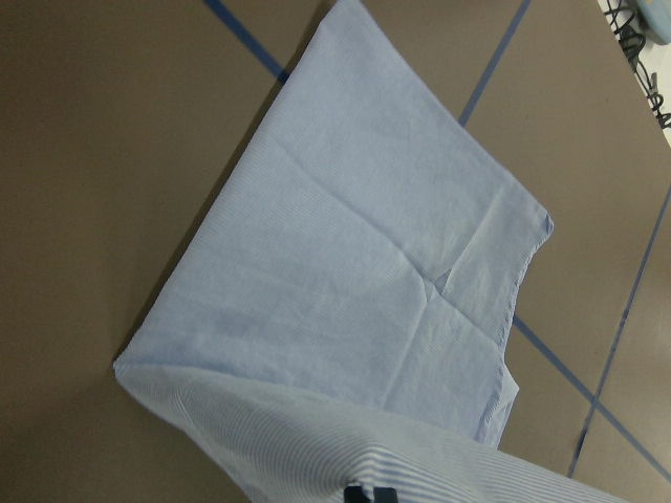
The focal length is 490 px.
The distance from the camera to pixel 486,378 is 49.5 cm.
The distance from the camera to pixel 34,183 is 27.7 cm.
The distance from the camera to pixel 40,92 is 27.8 cm.
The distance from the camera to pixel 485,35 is 49.1 cm.
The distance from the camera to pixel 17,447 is 27.5 cm.
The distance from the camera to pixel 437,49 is 45.4 cm.
